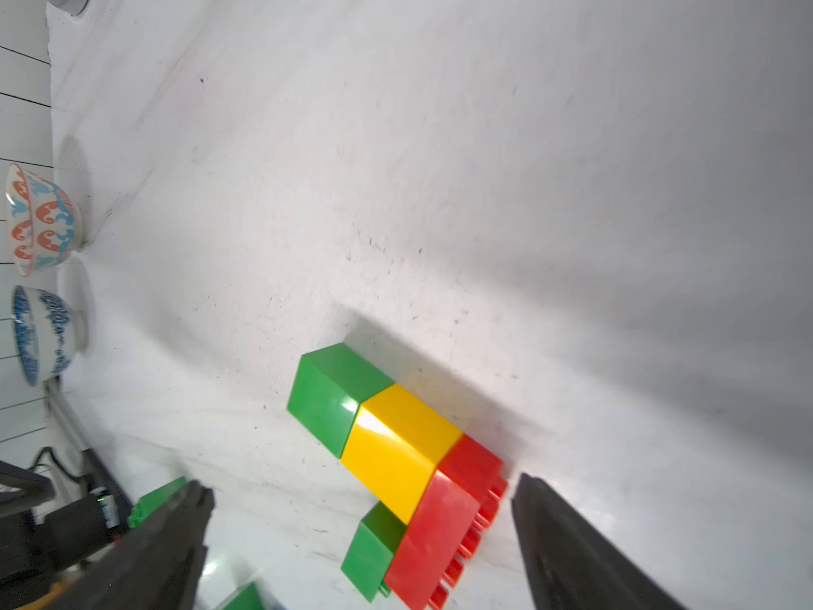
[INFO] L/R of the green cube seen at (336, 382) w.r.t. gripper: left
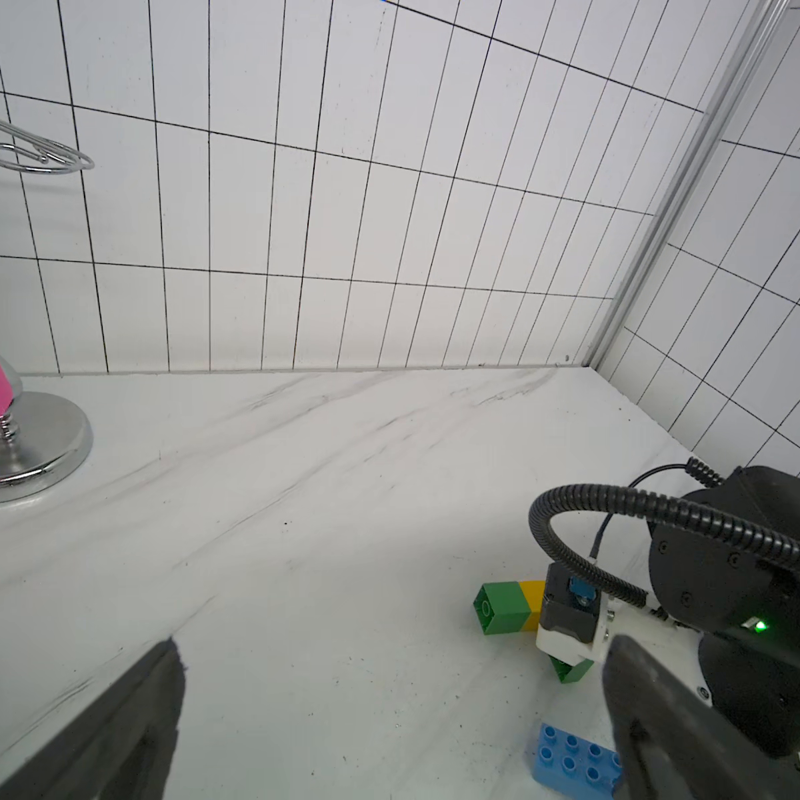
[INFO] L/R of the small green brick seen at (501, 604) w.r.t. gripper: right
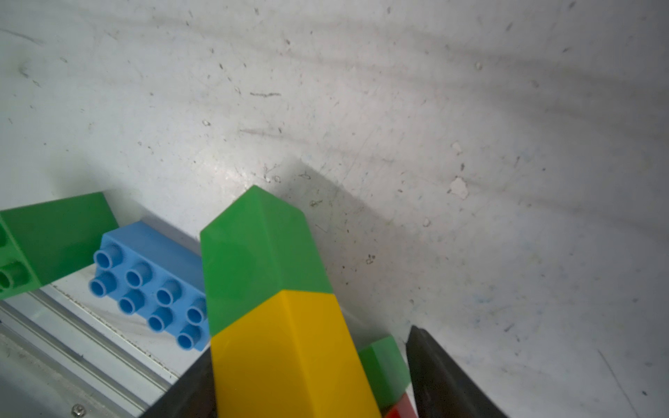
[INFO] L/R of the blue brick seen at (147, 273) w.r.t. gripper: left
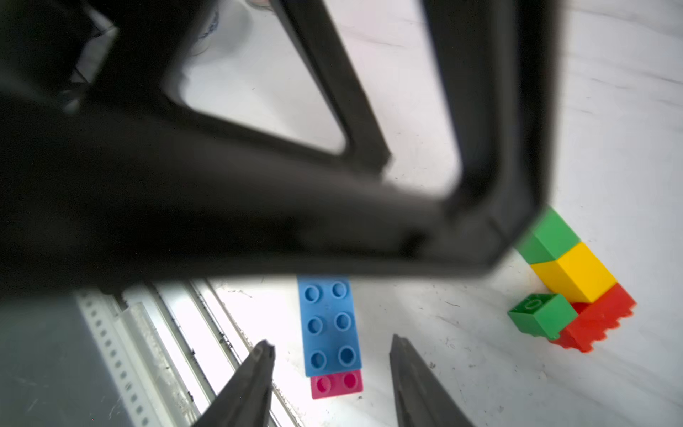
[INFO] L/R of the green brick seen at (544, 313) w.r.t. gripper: right
